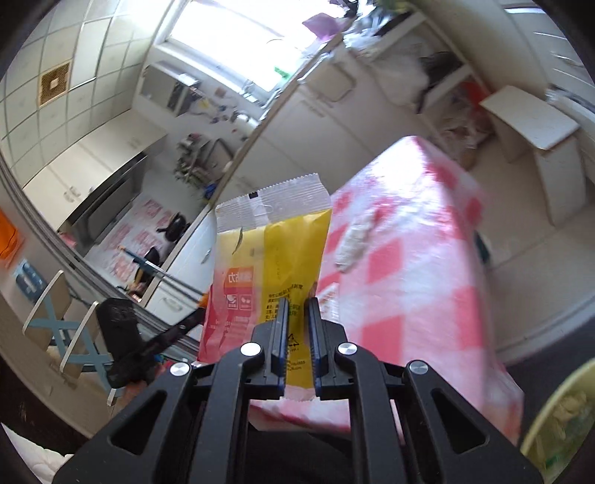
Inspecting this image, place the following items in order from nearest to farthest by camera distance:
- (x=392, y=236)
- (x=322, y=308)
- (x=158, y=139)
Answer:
(x=392, y=236) < (x=322, y=308) < (x=158, y=139)

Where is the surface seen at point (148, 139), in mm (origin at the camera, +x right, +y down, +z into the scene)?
(-1421, -1048, 1648)

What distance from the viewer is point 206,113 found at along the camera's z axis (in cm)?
160.5

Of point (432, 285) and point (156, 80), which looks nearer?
point (432, 285)

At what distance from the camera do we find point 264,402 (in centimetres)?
27.3

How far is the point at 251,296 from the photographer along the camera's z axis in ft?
0.433

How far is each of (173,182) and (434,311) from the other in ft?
8.128

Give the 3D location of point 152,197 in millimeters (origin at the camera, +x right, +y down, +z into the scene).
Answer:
(-1440, -522, 1904)

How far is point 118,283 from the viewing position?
4.652ft

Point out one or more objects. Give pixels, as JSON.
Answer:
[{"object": "pale yellow-green bin", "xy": [561, 413]}]

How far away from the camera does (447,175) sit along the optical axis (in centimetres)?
28.7

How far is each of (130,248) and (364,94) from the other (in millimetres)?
2046

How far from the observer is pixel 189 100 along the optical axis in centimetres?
148.3

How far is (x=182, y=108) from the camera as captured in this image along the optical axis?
150.3cm

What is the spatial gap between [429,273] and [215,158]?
203.0 cm

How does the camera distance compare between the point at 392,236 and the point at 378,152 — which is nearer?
the point at 392,236

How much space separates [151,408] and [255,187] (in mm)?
1517

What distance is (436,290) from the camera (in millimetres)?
177
